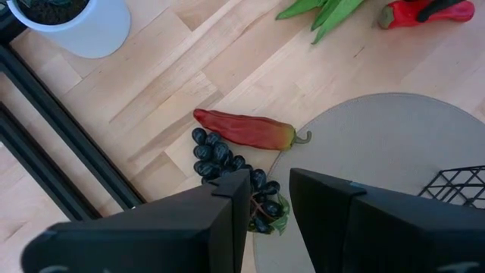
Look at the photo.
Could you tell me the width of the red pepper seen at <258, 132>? 34 millimeters.
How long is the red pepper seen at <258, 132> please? 143 millimeters.
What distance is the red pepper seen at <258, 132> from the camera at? 292 millimeters.
